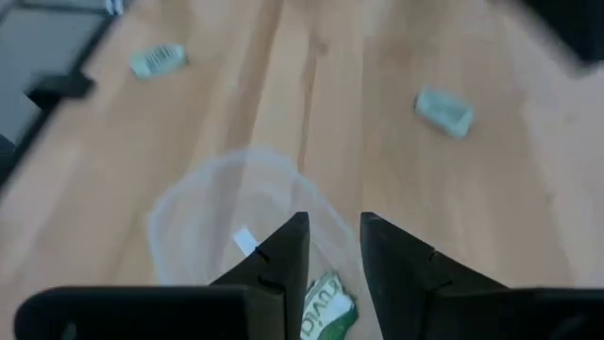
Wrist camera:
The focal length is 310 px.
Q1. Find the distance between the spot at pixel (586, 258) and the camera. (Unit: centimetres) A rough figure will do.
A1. That's 21 centimetres.

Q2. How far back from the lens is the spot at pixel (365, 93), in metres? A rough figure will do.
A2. Estimated at 0.28 metres.

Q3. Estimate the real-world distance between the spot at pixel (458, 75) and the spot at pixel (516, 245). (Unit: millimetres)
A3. 167 millimetres or so.

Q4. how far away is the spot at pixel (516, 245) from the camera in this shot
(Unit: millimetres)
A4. 211 millimetres.

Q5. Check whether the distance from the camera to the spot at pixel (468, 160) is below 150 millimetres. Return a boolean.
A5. False

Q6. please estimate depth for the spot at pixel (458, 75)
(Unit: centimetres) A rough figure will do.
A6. The spot at pixel (458, 75) sits about 29 centimetres away.

